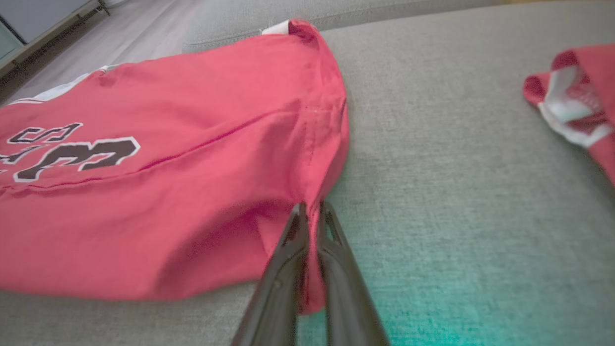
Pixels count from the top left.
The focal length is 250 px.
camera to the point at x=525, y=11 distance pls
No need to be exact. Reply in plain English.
Judging by eye, the point at x=525, y=11 is 216mm from the camera.

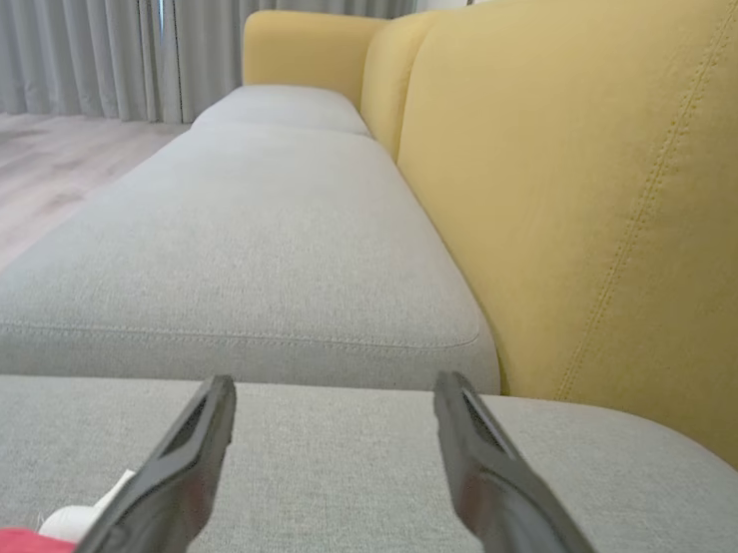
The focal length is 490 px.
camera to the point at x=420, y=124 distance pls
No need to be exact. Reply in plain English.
Judging by eye, the point at x=420, y=124 is 1172mm from the camera.

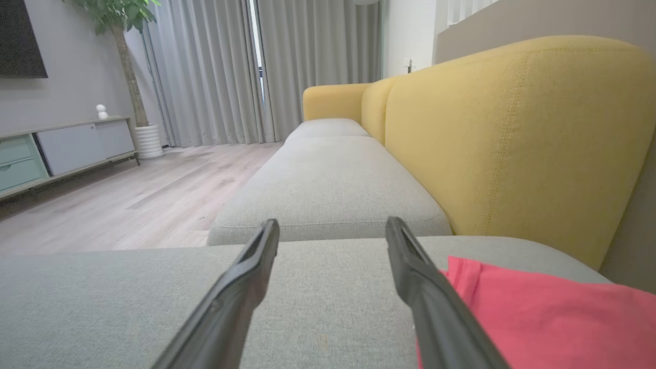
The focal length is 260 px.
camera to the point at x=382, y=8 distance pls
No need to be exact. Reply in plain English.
Judging by eye, the point at x=382, y=8 is 3092mm from the camera.

